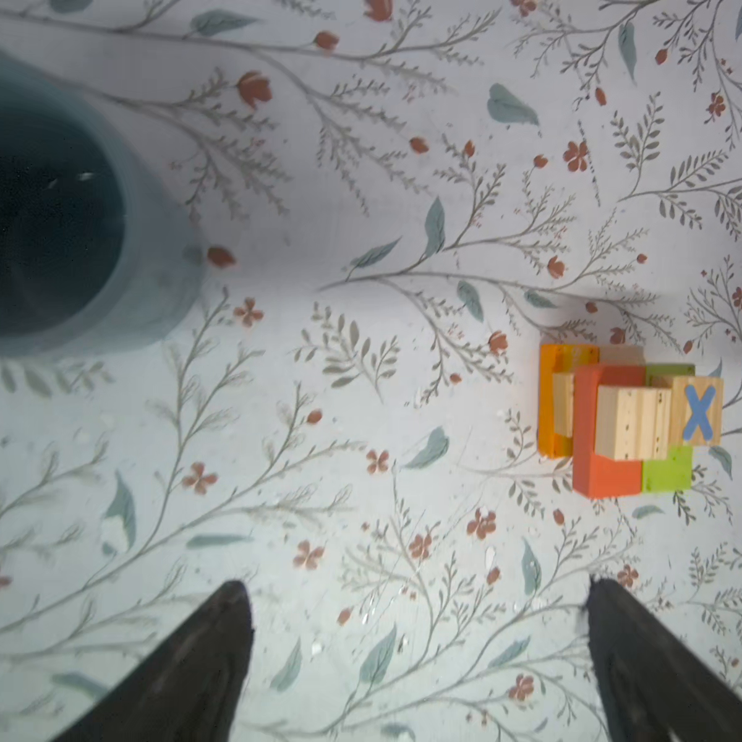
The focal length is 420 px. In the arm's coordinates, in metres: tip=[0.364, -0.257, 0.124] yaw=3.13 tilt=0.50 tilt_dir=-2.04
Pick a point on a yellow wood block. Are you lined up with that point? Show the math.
Yellow wood block: pixel (695, 410)
Where the gripper would land: (362, 468)
Offset right in the picture ≈ 0.148 m
Offset up in the picture ≈ 0.030 m
Picture right, in the arm's axes = (cos(yaw), sin(yaw)) = (cos(3.13), sin(3.13)) = (-1.000, 0.012)
Picture up, in the arm's axes = (-sin(yaw), cos(yaw)) = (-0.012, -1.000)
Move = offset right × picture right + offset up × picture up = 0.148 × (-1.000, 0.012) + 0.030 × (-0.012, -1.000) = (-0.148, -0.028) m
Goal = tip + move = (0.364, -0.257) + (-0.148, -0.028) = (0.216, -0.285) m
Distance to move = √((-0.148)² + (-0.028)²) = 0.151 m
Lined up (within 0.02 m)? 0.151 ≥ 0.02, so no
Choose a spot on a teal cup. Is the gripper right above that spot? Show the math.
Teal cup: pixel (36, 251)
Where the gripper would land: (362, 468)
Offset right in the picture ≈ -0.132 m
Offset up in the picture ≈ 0.094 m
Picture right, in the arm's axes = (cos(yaw), sin(yaw)) = (cos(3.13), sin(3.13)) = (-1.000, 0.012)
Picture up, in the arm's axes = (-sin(yaw), cos(yaw)) = (-0.012, -1.000)
Move = offset right × picture right + offset up × picture up = -0.132 × (-1.000, 0.012) + 0.094 × (-0.012, -1.000) = (0.131, -0.096) m
Goal = tip + move = (0.364, -0.257) + (0.131, -0.096) = (0.495, -0.353) m
Distance to move = √(0.131² + (-0.096)²) = 0.162 m
Lined up (within 0.02 m)? 0.162 ≥ 0.02, so no
